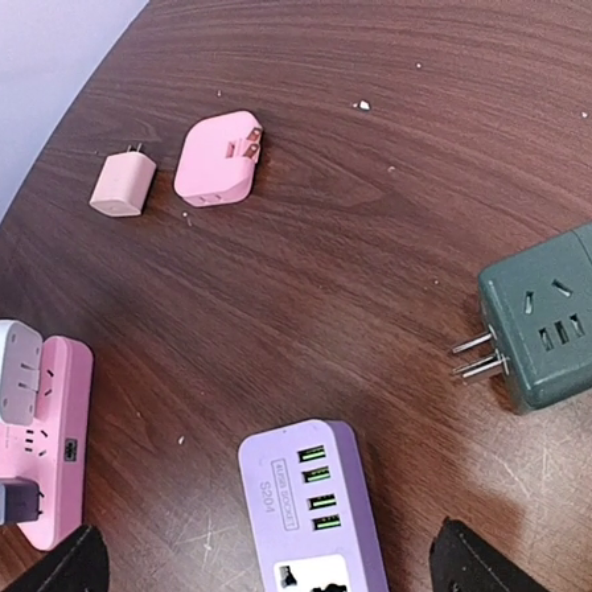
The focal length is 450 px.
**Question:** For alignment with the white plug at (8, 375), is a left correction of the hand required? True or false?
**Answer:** True.

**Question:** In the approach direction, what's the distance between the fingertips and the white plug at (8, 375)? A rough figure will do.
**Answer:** 142 mm.

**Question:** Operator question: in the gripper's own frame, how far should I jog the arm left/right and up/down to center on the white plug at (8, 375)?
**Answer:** 156 mm to the left and 43 mm down.

